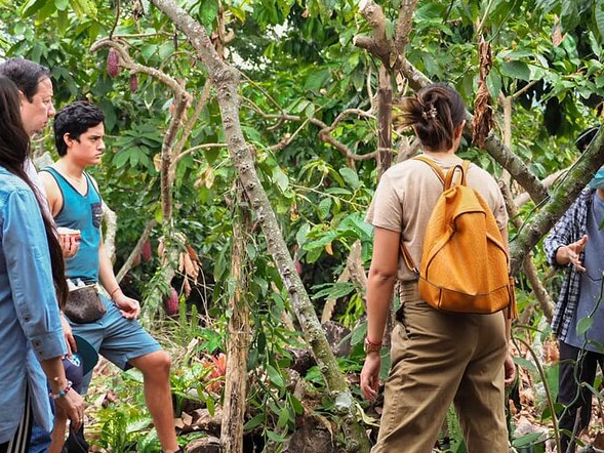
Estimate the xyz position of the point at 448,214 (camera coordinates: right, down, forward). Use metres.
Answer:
(0.44, -0.04, 2.73)

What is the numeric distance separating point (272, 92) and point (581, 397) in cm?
412

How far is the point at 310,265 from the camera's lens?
996 centimetres

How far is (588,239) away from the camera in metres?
4.05

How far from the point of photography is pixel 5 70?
306 centimetres

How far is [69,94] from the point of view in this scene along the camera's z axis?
658 cm

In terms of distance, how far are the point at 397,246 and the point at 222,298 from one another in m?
1.15

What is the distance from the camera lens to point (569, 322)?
4027mm

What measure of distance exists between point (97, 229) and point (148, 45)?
2092 millimetres

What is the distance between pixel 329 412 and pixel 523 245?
133cm

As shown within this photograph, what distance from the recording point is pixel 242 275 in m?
3.67

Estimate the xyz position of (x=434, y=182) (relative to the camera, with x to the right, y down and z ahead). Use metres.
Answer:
(0.42, -0.14, 2.84)

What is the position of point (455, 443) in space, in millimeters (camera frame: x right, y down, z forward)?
(564, 795, 3318)

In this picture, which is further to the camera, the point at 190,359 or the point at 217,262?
the point at 190,359

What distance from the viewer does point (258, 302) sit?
374 cm

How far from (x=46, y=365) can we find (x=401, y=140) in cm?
320

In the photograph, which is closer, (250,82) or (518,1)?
(518,1)

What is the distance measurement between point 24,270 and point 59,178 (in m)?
1.41

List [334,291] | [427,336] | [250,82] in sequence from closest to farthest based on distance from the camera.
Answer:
[427,336] → [334,291] → [250,82]

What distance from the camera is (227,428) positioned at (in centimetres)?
377

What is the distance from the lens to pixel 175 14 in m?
3.70

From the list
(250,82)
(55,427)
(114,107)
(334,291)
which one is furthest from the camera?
(114,107)
